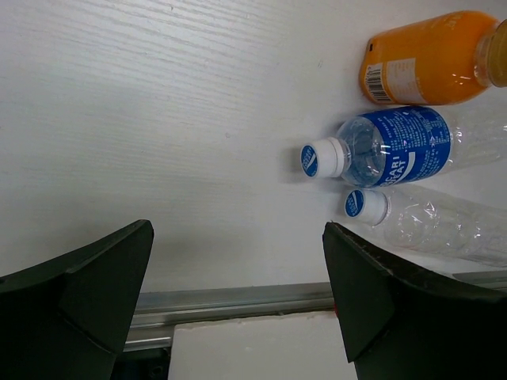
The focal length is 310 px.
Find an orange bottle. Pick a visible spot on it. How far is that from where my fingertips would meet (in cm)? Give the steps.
Where the fingertips would meet: at (236, 228), depth: about 14.9 cm
Orange bottle: at (428, 59), depth: about 21.0 cm
Forward = object depth - fingertip depth = 21.0 - 14.9 = 6.1 cm
Right of the fingertips: about 12.9 cm
Down from the fingertips: about -10.8 cm
Straight-line distance = sqrt(forward^2 + right^2 + down^2) = sqrt(6.1^2 + 12.9^2 + (-10.8)^2) = 17.9 cm
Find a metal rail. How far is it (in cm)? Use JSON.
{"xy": [238, 305], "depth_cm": 29.1}
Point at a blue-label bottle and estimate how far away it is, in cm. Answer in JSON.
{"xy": [396, 146], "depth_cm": 22.8}
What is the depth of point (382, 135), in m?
0.228
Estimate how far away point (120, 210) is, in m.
0.224
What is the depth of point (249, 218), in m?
0.265
